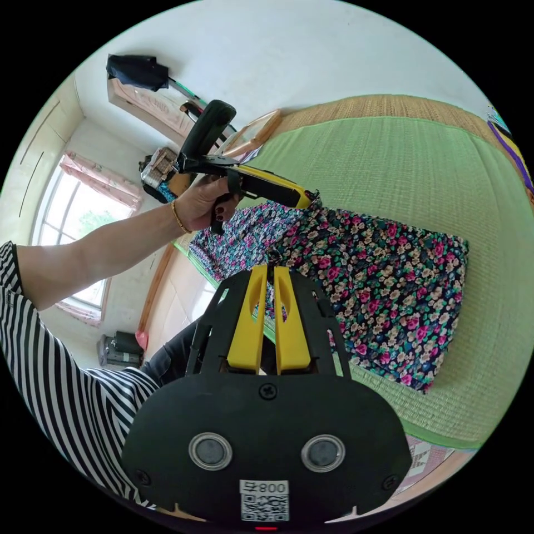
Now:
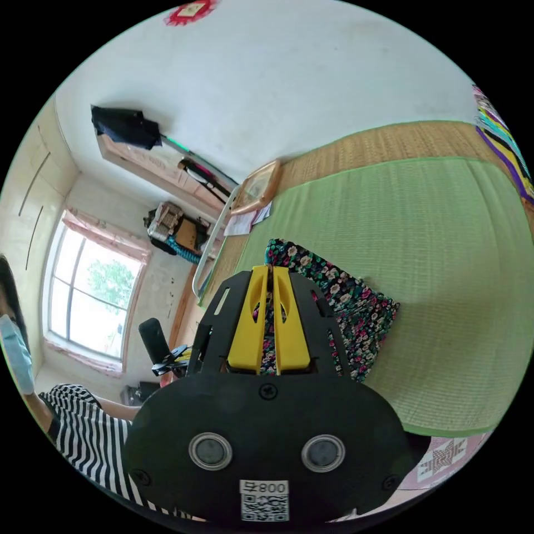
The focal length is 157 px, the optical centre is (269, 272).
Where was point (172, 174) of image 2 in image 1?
[174, 119]
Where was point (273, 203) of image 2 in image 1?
[264, 145]
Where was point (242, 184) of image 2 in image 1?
[240, 131]
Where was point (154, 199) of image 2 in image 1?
[153, 144]
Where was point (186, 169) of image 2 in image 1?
[188, 113]
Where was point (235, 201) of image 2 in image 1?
[229, 145]
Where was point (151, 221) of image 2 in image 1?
[146, 165]
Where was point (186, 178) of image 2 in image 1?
[187, 123]
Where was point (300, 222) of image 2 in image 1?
[283, 158]
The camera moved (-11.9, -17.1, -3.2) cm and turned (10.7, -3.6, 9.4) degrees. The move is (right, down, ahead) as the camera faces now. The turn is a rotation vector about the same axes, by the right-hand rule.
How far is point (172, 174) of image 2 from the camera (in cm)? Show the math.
Same point in image 1: (174, 119)
Lens distortion: too large to triangulate
Depth ≈ 164.5 cm
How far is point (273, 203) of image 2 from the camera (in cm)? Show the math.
Same point in image 1: (264, 145)
Lens distortion: too large to triangulate
Depth ≈ 98.1 cm
